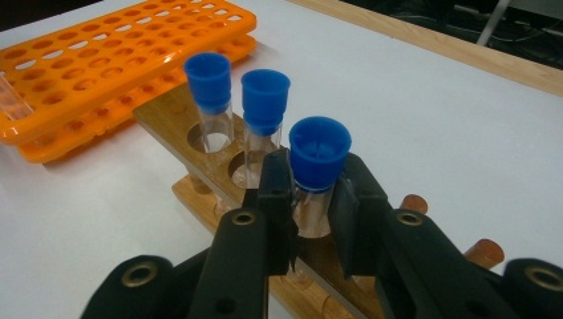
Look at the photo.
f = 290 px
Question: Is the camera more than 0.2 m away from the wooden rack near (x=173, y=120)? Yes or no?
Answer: No.

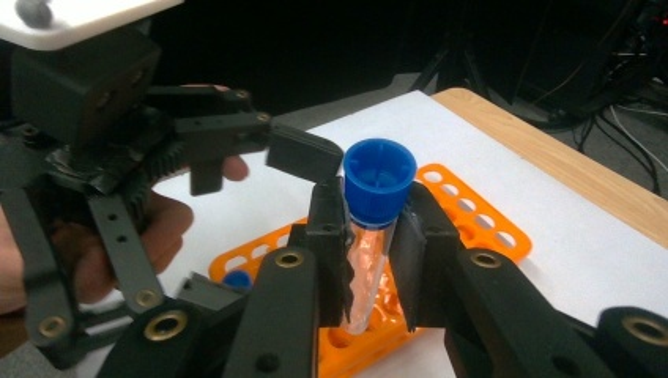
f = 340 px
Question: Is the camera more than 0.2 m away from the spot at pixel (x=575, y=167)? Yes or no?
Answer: Yes.

